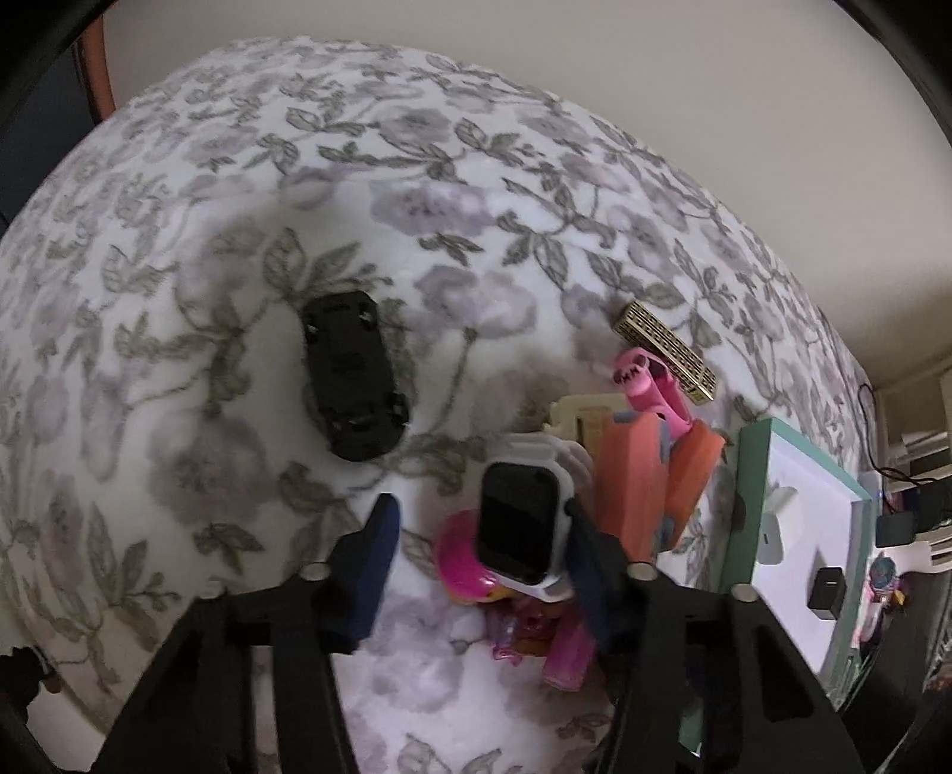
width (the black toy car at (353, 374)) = 3.6 centimeters
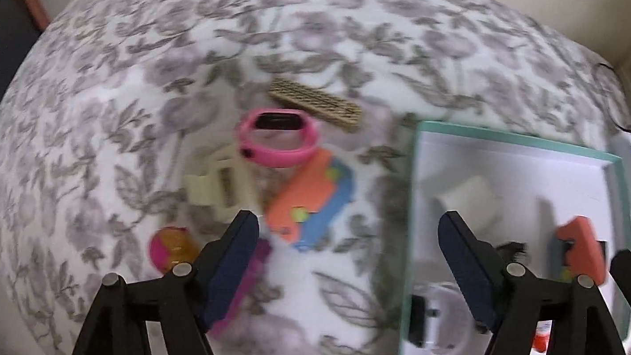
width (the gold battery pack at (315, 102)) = 2.4 centimeters
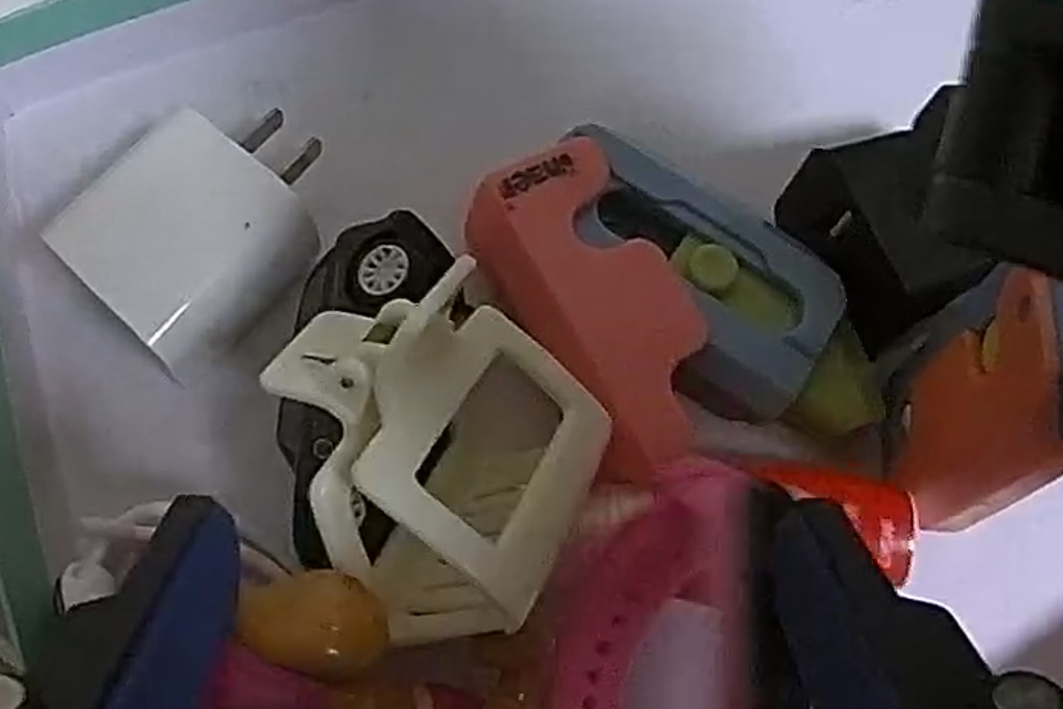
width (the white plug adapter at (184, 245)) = 4.2 centimeters
